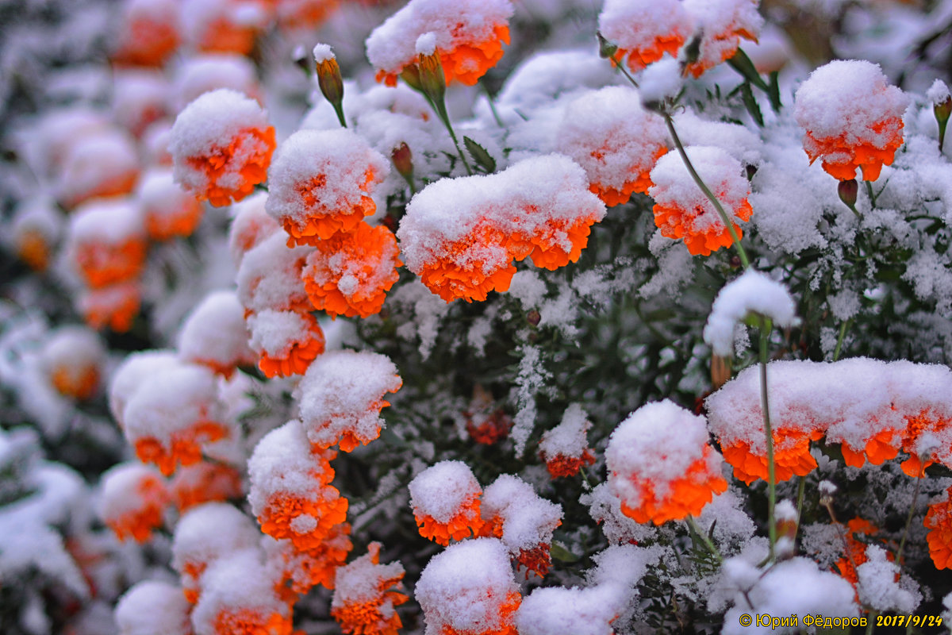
Operator: Width across the flower stem at <708, 192>, please.
Robot: 0.2 centimeters
Operator: Give the depth of the snow cap on flower at <498, 225> relative to the camera.
Robot: 36.3 centimeters
Operator: Length of the snow cap on flower at <498, 225>?
Robot: 8.6 centimeters
Operator: In three-dimensional space, how far apart are the green stem at <769, 439> and the snow cap on flower at <498, 225>?
Robot: 14.2 centimeters
Operator: depth from camera for the green stem at <769, 439>
Robot: 30.0 centimeters
